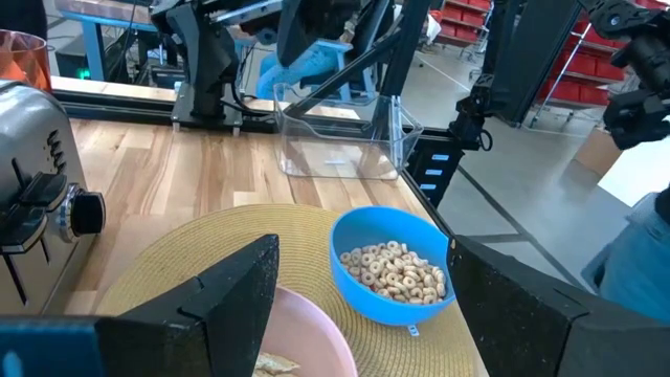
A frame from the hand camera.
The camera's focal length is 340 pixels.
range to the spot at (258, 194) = 52 cm
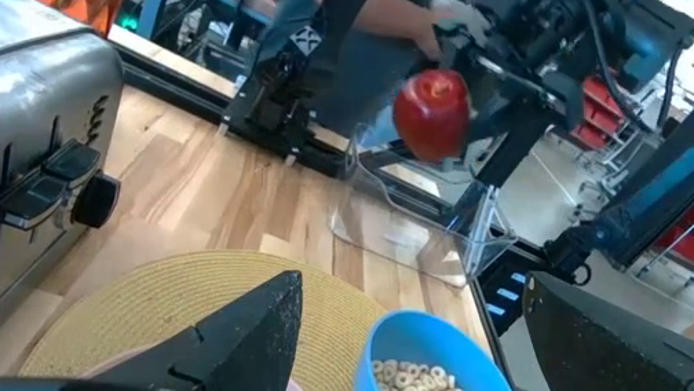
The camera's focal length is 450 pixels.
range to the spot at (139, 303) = 38 cm
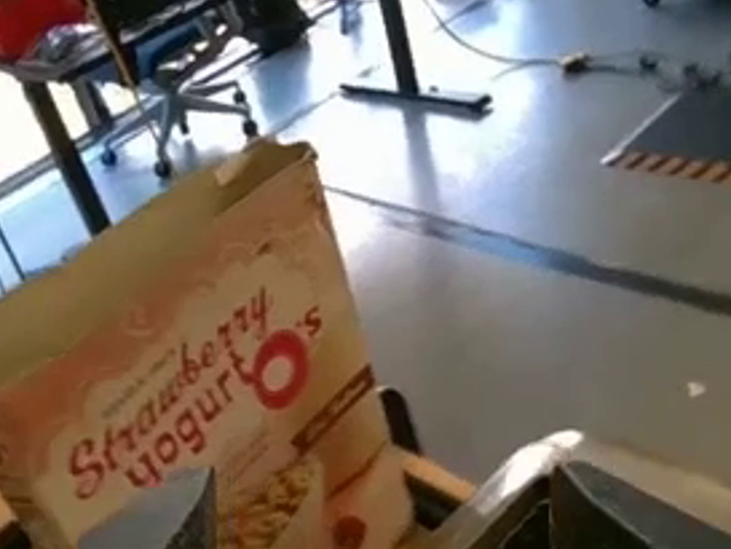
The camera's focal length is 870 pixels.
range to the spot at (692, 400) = 189 cm
